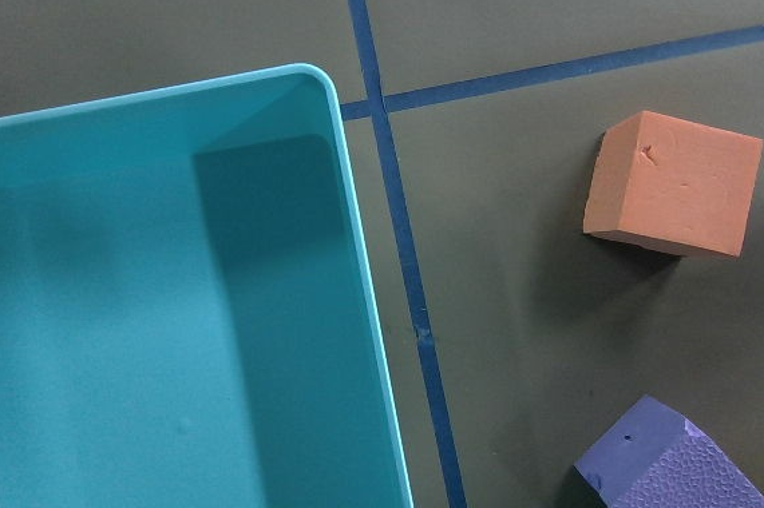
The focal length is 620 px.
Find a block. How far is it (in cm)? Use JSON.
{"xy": [673, 182], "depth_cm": 31.3}
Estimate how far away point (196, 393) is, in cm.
35.6
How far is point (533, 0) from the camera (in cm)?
36.7
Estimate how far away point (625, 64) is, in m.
0.369
